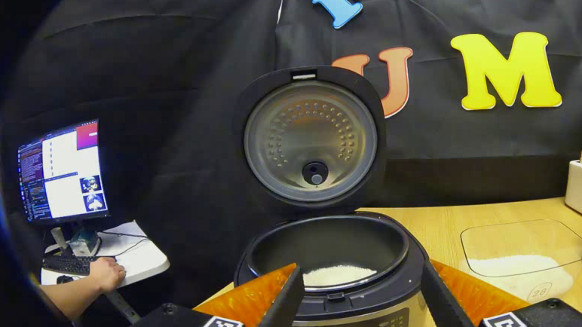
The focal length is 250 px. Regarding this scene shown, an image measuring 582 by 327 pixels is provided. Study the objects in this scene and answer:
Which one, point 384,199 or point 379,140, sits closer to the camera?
point 379,140

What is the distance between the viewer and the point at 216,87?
86.4 centimetres

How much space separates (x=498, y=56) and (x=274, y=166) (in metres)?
0.669

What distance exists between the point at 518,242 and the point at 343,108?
445 millimetres

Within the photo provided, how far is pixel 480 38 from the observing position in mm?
430

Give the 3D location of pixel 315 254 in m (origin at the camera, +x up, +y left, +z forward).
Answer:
(-0.138, -0.027, 0.300)

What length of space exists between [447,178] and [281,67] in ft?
2.581

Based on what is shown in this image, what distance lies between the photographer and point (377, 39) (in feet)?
2.229

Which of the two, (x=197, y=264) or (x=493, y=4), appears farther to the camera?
(x=197, y=264)

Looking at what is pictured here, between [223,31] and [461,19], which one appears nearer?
[461,19]

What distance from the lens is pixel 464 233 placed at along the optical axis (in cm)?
40.6

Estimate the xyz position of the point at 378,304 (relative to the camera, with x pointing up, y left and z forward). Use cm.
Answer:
(-11.5, -5.4, 13.5)

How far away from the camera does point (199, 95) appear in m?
0.840

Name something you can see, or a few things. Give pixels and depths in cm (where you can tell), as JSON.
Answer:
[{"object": "rice cooker", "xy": [344, 316], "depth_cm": 13.4}, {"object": "monitor", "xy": [61, 172]}]

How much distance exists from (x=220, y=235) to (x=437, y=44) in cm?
107.0

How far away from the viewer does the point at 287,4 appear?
0.909 meters

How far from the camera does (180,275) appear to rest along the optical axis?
0.821 meters

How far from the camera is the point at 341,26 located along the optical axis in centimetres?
76.6
